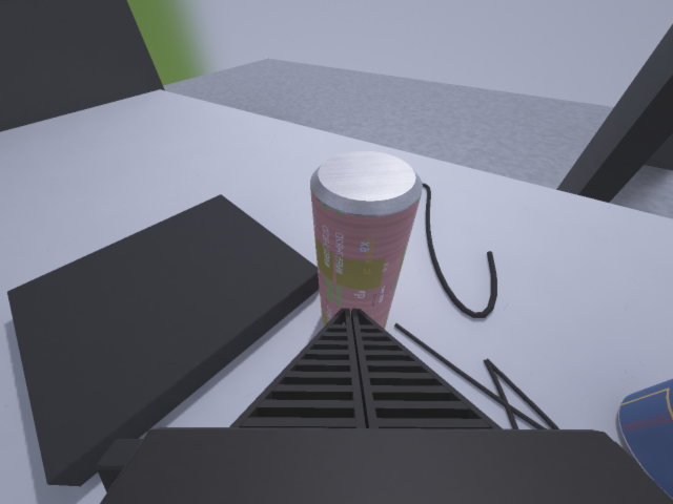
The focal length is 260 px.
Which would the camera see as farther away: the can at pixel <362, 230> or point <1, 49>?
Point <1, 49>
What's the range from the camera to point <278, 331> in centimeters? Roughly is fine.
21 centimeters
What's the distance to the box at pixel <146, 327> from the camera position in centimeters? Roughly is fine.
19 centimeters
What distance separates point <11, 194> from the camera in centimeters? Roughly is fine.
35 centimeters
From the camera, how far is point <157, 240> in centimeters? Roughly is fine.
25 centimeters
